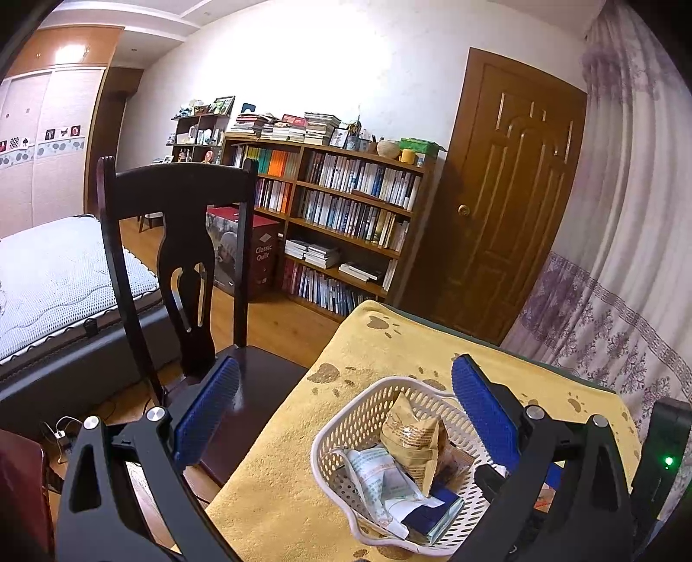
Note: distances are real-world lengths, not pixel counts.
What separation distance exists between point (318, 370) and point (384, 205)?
132.1cm

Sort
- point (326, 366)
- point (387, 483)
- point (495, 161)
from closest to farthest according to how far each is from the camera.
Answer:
point (387, 483), point (326, 366), point (495, 161)

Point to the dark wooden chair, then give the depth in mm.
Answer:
[173,225], 466 mm

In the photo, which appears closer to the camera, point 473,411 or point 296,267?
point 473,411

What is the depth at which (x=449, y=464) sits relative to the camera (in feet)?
0.700

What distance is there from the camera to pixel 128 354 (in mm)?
795

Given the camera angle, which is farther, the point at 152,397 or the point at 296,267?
the point at 296,267

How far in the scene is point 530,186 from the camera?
126.6cm

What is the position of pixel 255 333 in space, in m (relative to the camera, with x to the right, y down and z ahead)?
(-0.527, 0.302, 1.519)

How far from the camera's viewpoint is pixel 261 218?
1778 millimetres

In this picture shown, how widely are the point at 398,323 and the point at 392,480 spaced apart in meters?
0.328

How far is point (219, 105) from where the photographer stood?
6.607 ft

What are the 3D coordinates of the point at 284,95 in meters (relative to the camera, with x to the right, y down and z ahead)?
(-0.477, -1.526, 1.743)

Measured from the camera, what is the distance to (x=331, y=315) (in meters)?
1.862

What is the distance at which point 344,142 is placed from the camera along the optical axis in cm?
150.9

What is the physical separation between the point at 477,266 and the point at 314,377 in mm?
1542

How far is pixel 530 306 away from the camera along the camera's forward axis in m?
1.263

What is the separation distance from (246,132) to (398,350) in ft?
6.511
